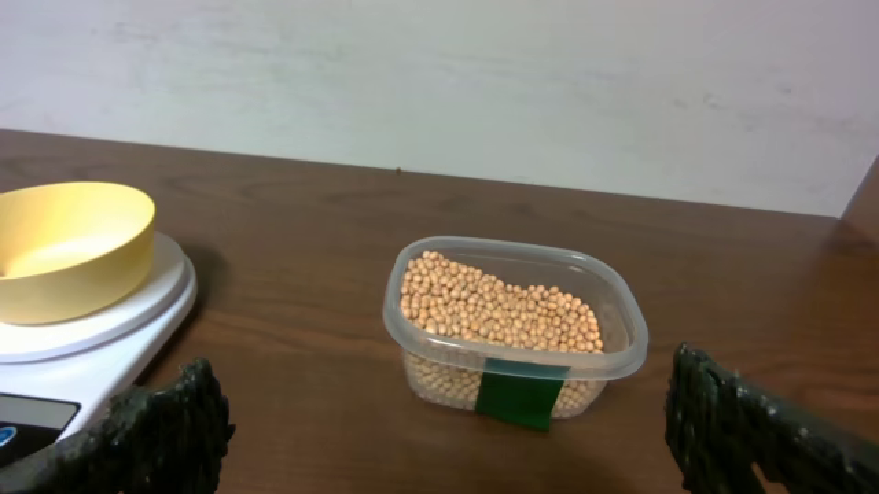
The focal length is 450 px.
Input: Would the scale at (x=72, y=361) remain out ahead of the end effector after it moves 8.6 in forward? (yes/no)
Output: No.
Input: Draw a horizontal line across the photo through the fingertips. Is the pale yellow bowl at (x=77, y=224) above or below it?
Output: Above.
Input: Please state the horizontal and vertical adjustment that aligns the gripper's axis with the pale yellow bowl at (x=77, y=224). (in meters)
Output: Left by 0.263 m / down by 0.049 m.
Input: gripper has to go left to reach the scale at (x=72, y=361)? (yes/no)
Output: Yes.
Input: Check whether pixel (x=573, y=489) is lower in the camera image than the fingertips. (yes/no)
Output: Yes.
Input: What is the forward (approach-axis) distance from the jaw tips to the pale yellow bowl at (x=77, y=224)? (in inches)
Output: ~8.9 in.
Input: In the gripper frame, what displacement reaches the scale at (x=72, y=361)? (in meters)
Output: Left by 0.219 m / down by 0.103 m / forward by 0.138 m.
